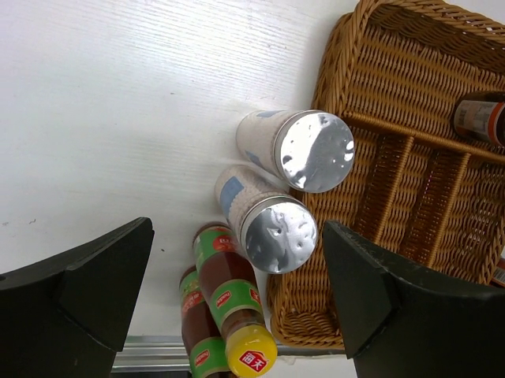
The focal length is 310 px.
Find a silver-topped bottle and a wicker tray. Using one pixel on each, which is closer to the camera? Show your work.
Silver-topped bottle: pixel (304, 147), depth ≈ 21.2 cm
Wicker tray: pixel (421, 193), depth ≈ 41.3 cm
Comparison: 21.2 < 41.3
Closer to the camera: silver-topped bottle
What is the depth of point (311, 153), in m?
0.214
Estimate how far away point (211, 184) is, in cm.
35.6
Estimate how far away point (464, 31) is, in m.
0.327
